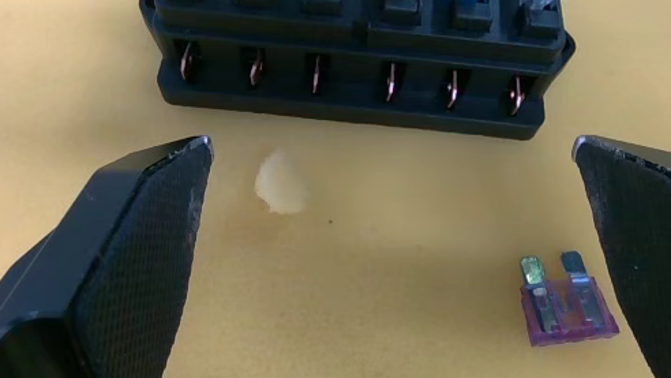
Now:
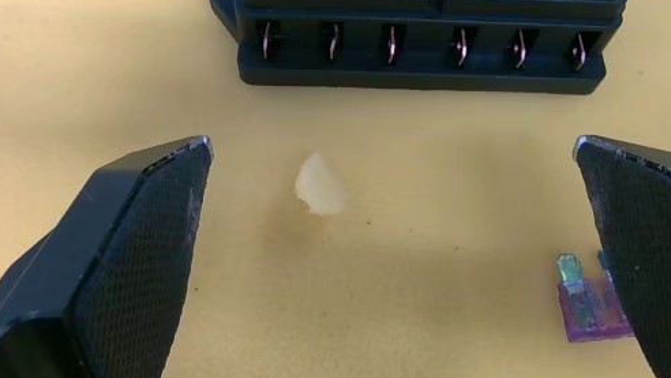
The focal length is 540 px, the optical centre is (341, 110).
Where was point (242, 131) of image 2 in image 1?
hidden
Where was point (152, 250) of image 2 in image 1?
on the gripper
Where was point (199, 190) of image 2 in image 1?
on the gripper
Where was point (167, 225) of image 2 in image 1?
on the gripper
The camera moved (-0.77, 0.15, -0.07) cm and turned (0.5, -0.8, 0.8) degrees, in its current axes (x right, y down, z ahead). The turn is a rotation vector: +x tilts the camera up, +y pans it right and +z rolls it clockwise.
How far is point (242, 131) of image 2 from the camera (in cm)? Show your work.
Same point in image 1: hidden, so can't triangulate
Depth by eye ≈ 13.5 cm
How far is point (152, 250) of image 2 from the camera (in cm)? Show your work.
Same point in image 1: it moves with the camera, so can't triangulate
Depth by eye ≈ 7.2 cm
